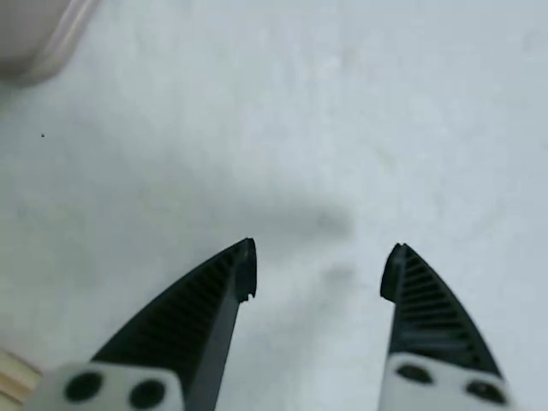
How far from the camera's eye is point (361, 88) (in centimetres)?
13.5

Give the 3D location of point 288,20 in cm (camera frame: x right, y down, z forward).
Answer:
(0.2, -6.2, 13.0)

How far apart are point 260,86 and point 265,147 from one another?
2.1 centimetres

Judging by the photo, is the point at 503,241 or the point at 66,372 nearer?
the point at 66,372

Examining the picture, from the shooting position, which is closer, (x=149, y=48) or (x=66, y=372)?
(x=66, y=372)

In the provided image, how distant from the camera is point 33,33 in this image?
11.5 centimetres

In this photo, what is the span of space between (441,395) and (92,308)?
0.118 m

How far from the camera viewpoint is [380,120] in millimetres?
137

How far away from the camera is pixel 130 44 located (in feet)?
0.416

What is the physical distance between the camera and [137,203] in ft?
0.442

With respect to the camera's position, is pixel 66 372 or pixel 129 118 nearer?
pixel 66 372

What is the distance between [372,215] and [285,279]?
0.131ft

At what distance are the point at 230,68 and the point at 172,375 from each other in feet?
0.317

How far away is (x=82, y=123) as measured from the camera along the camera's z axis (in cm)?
12.9

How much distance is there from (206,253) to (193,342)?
0.178 ft

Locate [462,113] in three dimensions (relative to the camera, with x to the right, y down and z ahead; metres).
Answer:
(0.065, -0.033, 0.139)

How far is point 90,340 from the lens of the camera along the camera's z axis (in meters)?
0.141

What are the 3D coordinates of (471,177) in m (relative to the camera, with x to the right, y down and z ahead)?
(0.070, -0.010, 0.143)

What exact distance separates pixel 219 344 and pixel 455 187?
10.1cm

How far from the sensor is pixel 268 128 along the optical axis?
135 mm

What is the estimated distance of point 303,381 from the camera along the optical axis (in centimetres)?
15.1
